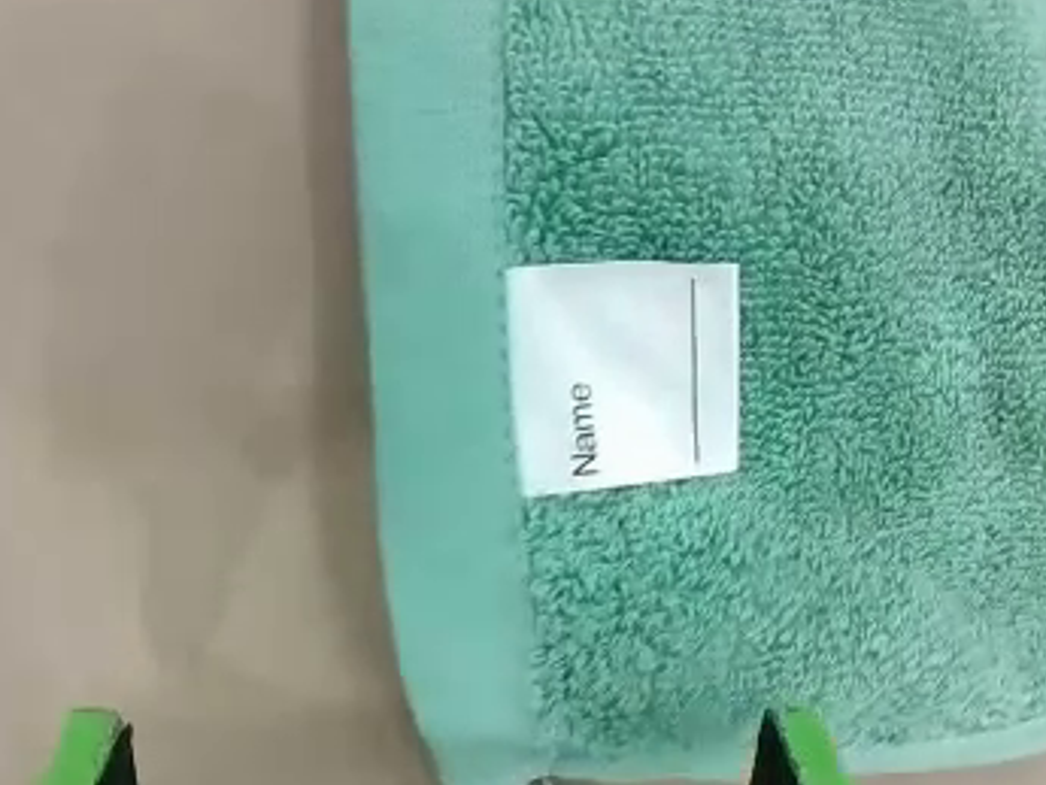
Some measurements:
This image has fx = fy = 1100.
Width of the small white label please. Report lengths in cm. About 3.2 cm
